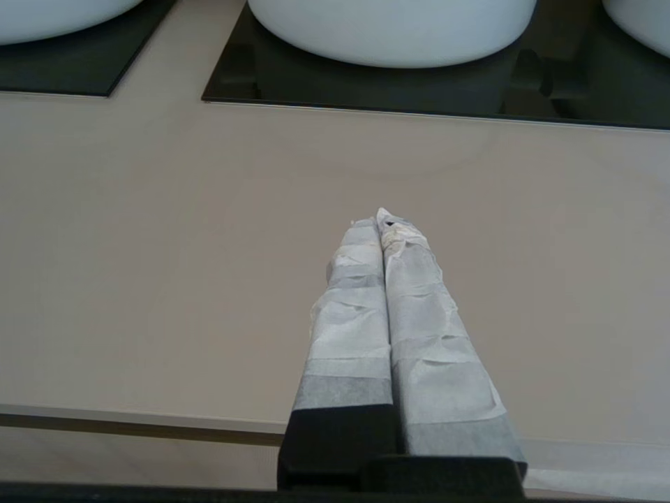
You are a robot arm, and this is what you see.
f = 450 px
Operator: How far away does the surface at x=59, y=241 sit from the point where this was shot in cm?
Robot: ~28.4 centimetres.
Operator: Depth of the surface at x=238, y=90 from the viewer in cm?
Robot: ~37.5 centimetres.
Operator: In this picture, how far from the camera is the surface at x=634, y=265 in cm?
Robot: ~26.8 centimetres.
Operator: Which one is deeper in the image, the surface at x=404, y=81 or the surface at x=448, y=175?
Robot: The surface at x=404, y=81.
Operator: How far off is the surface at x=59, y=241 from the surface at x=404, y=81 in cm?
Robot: ~28.8 centimetres.
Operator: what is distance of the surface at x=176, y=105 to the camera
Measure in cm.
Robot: ~36.6 centimetres.
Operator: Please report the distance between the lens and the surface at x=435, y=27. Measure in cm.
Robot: ~36.1 centimetres.
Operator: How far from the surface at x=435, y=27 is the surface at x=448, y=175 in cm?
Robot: ~13.6 centimetres.
